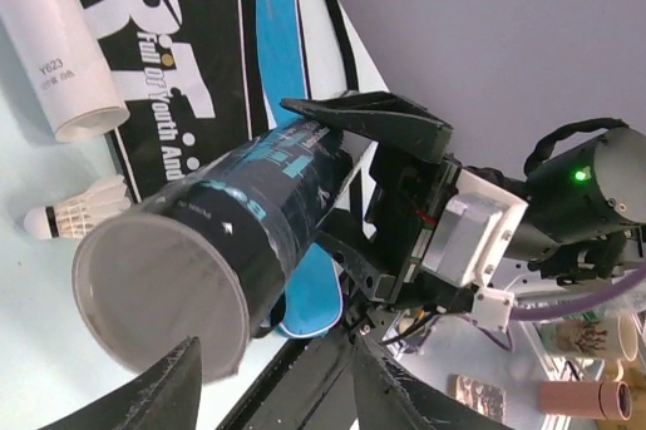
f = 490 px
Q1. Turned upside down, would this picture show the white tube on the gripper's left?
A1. no

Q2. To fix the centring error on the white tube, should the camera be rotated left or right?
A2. left

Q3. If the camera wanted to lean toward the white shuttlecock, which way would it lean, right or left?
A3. left

